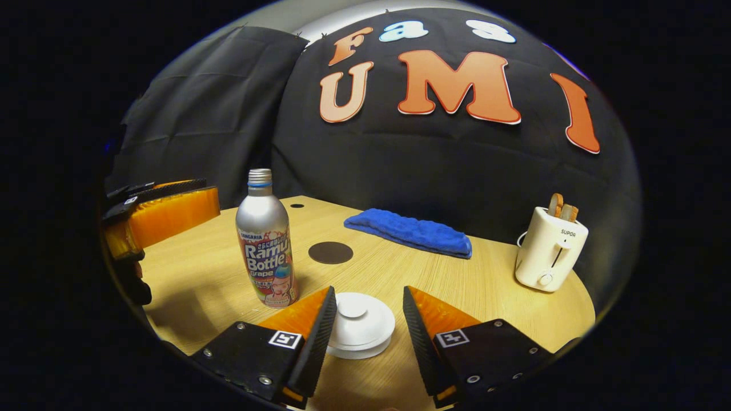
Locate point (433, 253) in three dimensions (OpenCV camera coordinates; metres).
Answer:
(0.157, 0.116, 0.404)

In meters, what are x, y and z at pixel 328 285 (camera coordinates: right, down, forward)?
(-0.063, 0.139, 0.268)

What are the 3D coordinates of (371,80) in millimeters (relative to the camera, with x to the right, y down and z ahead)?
(16, -554, 522)

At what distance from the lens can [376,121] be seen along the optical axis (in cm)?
56.1

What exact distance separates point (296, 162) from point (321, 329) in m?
0.939

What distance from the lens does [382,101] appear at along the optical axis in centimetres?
52.3

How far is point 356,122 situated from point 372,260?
1.803 feet

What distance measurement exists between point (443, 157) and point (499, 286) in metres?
0.403

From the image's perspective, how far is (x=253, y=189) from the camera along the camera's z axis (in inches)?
6.23

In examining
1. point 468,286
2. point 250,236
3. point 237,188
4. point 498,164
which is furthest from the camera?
point 237,188

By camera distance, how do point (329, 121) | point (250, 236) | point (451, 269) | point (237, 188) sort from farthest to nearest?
point (237, 188)
point (329, 121)
point (451, 269)
point (250, 236)

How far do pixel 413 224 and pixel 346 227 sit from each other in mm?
202

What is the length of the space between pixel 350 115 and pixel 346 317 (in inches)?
28.02

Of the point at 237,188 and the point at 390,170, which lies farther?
the point at 237,188

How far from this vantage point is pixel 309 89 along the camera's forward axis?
729 mm

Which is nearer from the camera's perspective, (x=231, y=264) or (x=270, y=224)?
(x=270, y=224)

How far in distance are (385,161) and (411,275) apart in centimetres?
42.3

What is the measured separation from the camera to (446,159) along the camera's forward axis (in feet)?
1.528

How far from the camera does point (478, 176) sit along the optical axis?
422 mm

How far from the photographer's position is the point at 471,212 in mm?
468

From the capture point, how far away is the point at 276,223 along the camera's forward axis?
0.166 m

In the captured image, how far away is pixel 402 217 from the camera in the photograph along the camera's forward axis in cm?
57.3

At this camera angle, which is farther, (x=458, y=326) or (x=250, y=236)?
(x=250, y=236)
